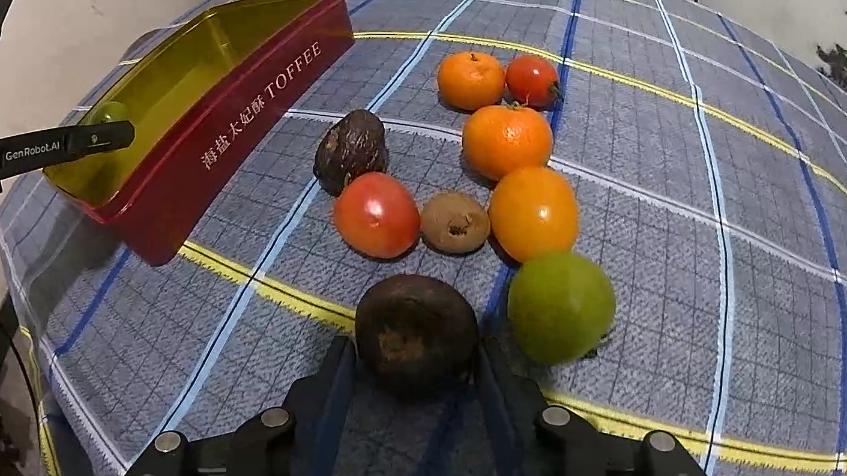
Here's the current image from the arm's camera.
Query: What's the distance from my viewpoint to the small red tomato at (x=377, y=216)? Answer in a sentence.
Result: It's 5.3 inches away.
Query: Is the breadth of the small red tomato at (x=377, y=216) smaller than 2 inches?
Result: yes
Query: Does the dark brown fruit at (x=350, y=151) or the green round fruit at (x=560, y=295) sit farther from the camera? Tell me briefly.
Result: Farther: the dark brown fruit
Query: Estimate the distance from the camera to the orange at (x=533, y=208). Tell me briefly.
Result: Somewhere near 4.9 inches.
